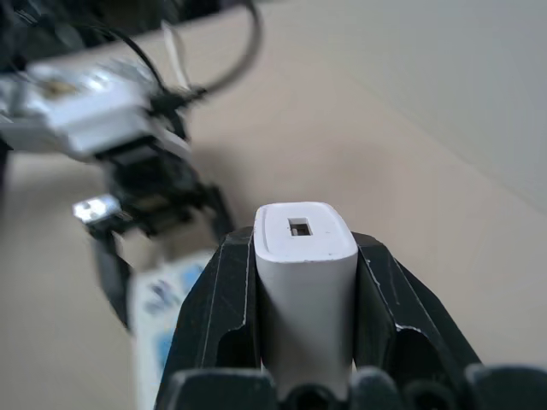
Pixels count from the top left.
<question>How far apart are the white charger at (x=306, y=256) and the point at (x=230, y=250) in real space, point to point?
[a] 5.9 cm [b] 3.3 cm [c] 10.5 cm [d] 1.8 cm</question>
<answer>[d]</answer>
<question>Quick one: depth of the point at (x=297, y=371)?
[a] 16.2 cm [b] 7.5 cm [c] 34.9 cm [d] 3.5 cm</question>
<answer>[b]</answer>
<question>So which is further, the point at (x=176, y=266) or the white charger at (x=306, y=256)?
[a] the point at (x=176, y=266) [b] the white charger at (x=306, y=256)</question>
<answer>[a]</answer>
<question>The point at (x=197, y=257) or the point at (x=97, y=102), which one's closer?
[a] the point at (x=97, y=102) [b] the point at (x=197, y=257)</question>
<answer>[a]</answer>
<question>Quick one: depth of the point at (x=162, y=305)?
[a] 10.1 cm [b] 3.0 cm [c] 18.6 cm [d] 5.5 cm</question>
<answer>[c]</answer>
